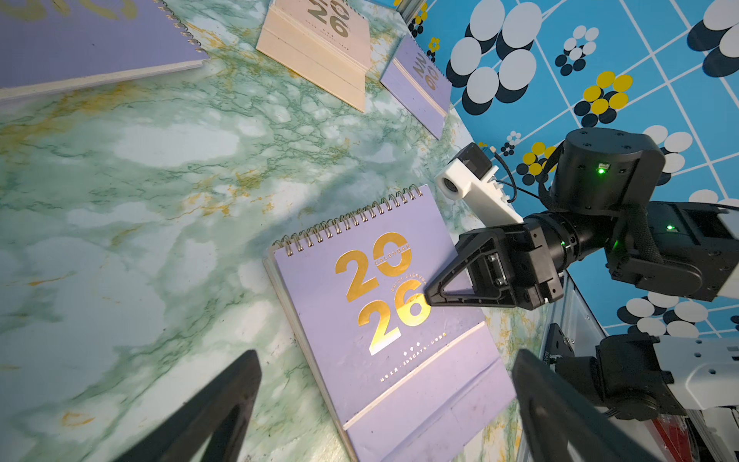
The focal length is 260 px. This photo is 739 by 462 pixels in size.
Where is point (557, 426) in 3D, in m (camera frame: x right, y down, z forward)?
(0.050, 0.055, 0.073)

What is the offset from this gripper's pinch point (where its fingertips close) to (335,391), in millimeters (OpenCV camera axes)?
(-36, 75, 103)

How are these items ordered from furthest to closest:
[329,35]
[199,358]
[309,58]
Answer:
[329,35] → [309,58] → [199,358]

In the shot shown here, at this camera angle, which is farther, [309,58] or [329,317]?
[309,58]

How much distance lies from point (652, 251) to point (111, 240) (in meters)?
0.408

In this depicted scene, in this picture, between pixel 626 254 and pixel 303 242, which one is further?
pixel 626 254

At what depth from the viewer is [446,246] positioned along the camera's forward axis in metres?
0.254

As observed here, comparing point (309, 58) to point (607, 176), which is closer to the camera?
point (607, 176)

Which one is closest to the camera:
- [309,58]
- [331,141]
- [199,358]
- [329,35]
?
[199,358]

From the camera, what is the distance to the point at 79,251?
15.7 cm

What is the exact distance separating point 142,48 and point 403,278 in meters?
0.284

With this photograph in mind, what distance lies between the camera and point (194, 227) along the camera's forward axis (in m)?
0.200

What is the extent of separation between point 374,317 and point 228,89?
0.255 m

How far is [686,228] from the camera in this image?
0.745 feet

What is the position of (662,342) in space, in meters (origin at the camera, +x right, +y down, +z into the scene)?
(0.378, 0.159, 0.346)

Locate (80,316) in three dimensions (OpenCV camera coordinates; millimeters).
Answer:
(-172, 53, 147)

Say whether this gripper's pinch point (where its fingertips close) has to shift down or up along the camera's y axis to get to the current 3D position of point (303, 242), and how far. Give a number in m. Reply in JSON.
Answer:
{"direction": "up", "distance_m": 0.031}

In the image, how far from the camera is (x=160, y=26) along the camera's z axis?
9.02 inches

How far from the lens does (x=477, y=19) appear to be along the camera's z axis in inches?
24.40

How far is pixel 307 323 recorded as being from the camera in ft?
0.655

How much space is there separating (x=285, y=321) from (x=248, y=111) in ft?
0.659

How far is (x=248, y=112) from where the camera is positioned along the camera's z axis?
0.268 meters

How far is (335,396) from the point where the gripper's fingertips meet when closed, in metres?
0.134

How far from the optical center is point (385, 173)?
372 mm

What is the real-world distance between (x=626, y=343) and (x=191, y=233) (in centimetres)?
55.2

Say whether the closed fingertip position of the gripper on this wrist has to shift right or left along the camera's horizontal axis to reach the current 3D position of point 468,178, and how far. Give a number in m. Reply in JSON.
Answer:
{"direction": "right", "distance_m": 0.083}

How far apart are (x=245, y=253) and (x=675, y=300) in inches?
33.19
